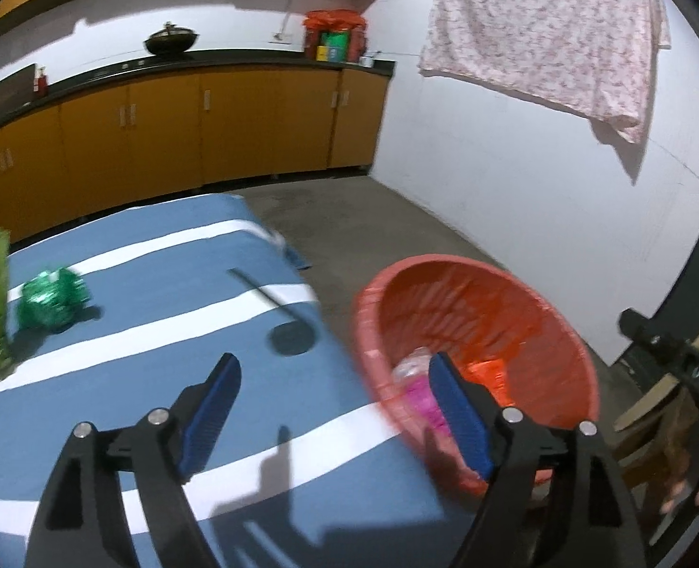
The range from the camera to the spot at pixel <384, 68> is 152.9 cm.
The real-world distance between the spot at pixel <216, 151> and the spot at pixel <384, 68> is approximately 120.3 cm.
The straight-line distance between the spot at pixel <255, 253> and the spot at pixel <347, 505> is 23.9 cm.
